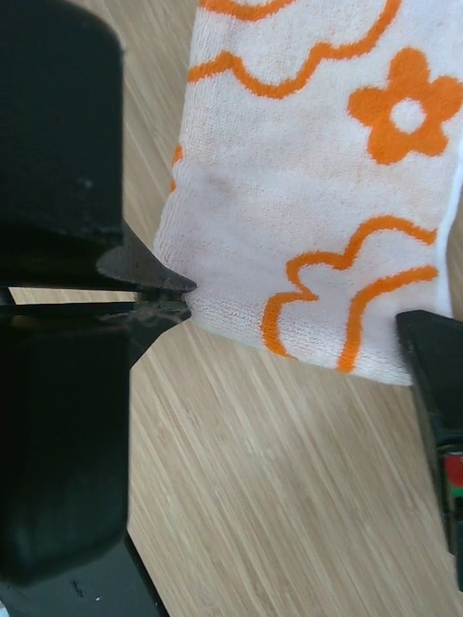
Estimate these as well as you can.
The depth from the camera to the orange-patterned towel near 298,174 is 18.7 cm.
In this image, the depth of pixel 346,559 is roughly 21.1 cm.
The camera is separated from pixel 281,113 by 18.6 cm.
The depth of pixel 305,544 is 21.6 cm.
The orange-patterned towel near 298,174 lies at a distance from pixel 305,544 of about 20.4 cm.
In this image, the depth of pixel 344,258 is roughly 18.6 cm.
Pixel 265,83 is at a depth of 18.5 cm.
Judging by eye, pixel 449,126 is 17.4 cm from the camera.
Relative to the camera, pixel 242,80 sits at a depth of 18.7 cm.
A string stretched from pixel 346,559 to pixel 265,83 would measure 25.9 cm.
